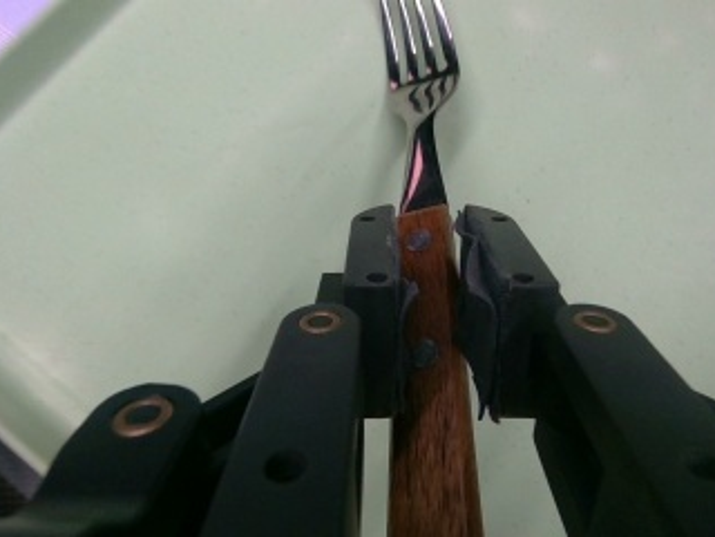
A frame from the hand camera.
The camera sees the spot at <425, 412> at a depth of 8.7 cm.
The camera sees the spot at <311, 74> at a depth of 16.5 cm.
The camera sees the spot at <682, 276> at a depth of 14.2 cm.
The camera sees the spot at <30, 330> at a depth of 14.9 cm.
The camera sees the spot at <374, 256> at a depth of 8.9 cm.
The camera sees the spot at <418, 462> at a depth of 8.2 cm.
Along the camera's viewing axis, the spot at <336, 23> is 16.9 cm out.
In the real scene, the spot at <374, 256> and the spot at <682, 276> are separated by 11.1 cm, point to point.
